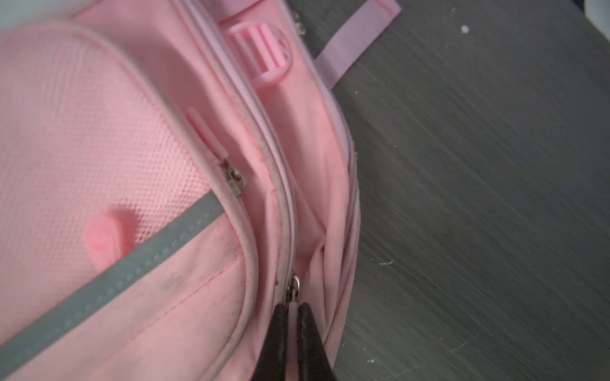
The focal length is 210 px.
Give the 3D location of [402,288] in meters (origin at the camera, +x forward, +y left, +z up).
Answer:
(0.174, -0.086, -0.073)

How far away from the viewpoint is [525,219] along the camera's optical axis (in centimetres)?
19.0

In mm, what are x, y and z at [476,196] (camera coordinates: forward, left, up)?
(186, -157, -4)

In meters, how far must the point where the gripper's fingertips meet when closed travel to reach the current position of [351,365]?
0.11

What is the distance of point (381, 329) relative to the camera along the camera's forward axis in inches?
6.69

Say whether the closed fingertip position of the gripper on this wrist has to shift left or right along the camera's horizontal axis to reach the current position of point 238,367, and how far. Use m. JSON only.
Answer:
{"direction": "left", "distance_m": 0.032}

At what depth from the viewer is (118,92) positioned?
0.255 ft

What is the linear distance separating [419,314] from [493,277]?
74 millimetres

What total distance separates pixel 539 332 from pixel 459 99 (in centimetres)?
20.0

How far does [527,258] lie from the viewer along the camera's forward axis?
187 millimetres

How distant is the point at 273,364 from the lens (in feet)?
0.21

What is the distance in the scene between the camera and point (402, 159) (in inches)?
7.14

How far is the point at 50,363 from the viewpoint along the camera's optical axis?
8.1 cm

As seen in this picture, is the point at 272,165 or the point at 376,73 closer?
the point at 272,165

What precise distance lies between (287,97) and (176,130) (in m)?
0.06

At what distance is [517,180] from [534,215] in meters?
0.03

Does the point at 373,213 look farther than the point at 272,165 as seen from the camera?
Yes

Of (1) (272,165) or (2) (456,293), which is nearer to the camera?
(1) (272,165)

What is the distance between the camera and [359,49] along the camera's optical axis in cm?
18.4

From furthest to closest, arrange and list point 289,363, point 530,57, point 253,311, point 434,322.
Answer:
point 530,57
point 434,322
point 253,311
point 289,363

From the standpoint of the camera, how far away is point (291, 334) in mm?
85

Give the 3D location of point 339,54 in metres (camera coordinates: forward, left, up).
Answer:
(0.181, -0.036, 0.109)

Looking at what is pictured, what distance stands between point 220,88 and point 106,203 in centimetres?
6.0

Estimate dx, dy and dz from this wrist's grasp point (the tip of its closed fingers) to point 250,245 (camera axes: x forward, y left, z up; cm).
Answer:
(-0.1, 2.5, 2.9)

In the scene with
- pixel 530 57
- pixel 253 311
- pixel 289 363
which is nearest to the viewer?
pixel 289 363

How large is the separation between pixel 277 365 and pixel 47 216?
0.10 meters

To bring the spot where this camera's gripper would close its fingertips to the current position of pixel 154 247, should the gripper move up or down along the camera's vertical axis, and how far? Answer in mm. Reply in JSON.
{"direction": "up", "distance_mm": 31}
